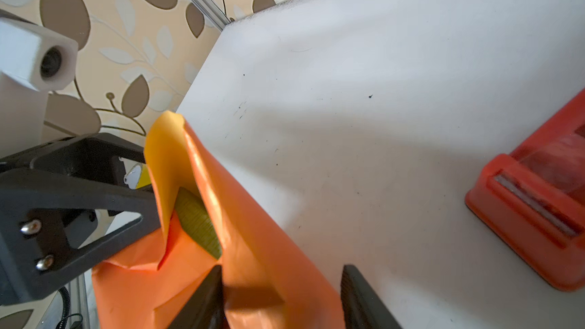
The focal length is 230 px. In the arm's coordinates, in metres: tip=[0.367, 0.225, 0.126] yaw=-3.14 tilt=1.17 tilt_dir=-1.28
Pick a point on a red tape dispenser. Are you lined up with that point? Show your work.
Red tape dispenser: pixel (536, 194)
Going straight down, the gripper lands at: (282, 278)
Error right in the picture ~ 0.099 m
Error up in the picture ~ 0.027 m
Picture right, in the arm's axes = (cos(yaw), sin(yaw)) = (cos(-3.14), sin(-3.14)) = (-1.000, -0.002)
Picture up, in the arm's axes = (-sin(yaw), cos(yaw)) = (0.002, -1.000)
Move = error right * picture right + error up * picture up = 0.099 * (-1.000, -0.002) + 0.027 * (0.002, -1.000) = (-0.099, -0.027) m
New position = tip + move = (0.367, 0.225) + (-0.099, -0.027) = (0.268, 0.198) m
Distance to move = sqrt((-0.099)**2 + (-0.027)**2) = 0.103 m
Lined up (within 0.02 m)? 0.103 >= 0.02, so no
